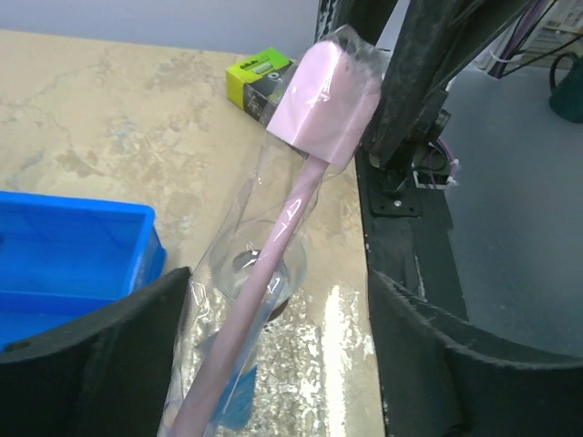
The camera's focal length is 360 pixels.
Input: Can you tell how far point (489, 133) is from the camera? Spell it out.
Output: fifty-nine centimetres
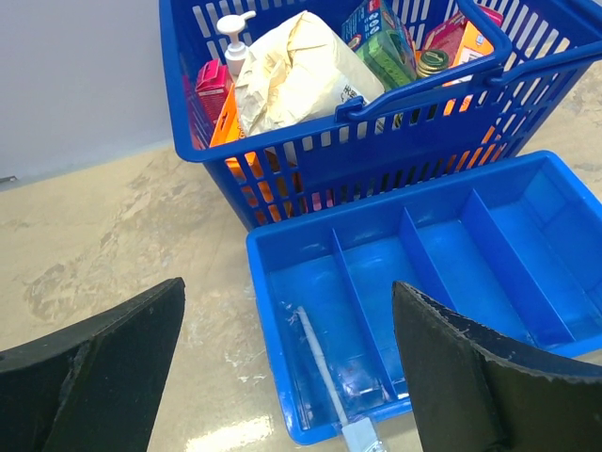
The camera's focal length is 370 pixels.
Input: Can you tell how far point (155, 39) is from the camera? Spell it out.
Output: forty-seven centimetres
